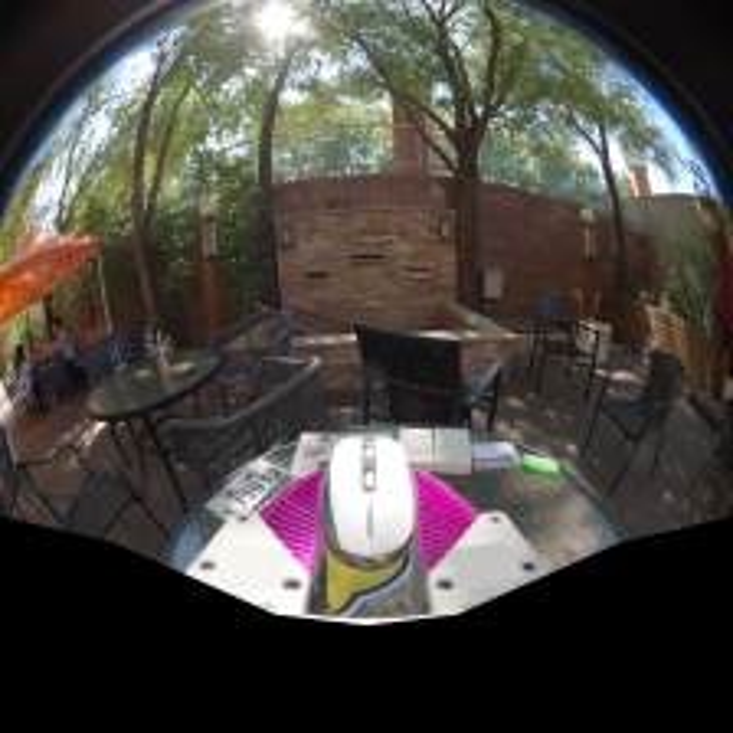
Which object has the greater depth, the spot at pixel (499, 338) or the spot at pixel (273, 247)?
The spot at pixel (273, 247)
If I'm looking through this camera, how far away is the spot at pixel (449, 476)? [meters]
About 0.51m
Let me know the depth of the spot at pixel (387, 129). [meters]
About 3.36m
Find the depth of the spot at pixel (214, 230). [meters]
About 2.80m
